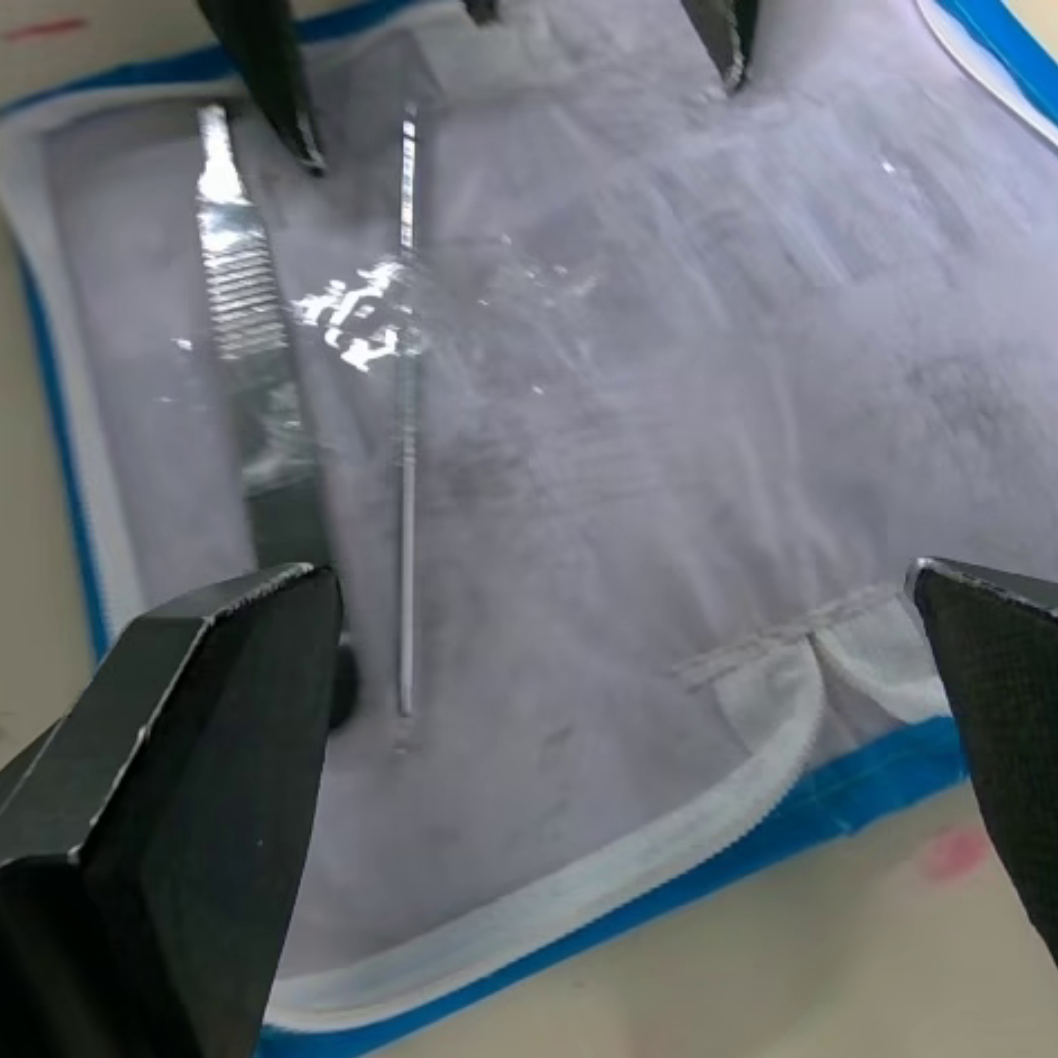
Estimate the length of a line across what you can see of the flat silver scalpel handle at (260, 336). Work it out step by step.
Real span ≈ 1.2 cm
Opposite edges: (213, 346), (290, 330)
Span in the image = √((290 - 213)² + (346 - 330)²) = 79 px
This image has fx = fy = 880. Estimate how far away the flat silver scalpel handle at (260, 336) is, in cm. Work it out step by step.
Depth = focal length × real span / span in the image = 880 × 1.2 / 79 = 13.4 cm
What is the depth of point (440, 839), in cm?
10.8
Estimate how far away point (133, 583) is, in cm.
12.3
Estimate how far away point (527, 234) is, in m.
0.147
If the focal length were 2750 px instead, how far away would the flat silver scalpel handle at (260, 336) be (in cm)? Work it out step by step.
Depth = focal length × real span / span in the image = 2750 × 1.2 / 79 = 41.8 cm
